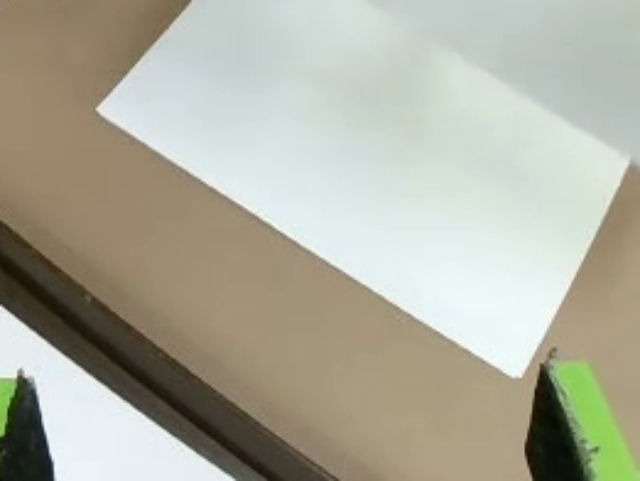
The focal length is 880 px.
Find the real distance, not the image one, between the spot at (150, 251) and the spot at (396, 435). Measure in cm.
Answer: 17.4 cm.
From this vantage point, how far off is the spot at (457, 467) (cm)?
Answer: 47.8 cm.
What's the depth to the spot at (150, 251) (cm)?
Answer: 50.4 cm.
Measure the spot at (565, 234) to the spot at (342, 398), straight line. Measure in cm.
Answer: 17.2 cm.
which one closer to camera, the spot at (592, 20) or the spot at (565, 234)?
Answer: The spot at (592, 20).
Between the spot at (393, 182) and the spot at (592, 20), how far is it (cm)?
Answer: 20.2 cm.
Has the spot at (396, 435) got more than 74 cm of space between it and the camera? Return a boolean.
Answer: False
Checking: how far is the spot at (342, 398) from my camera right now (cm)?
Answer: 48.5 cm.
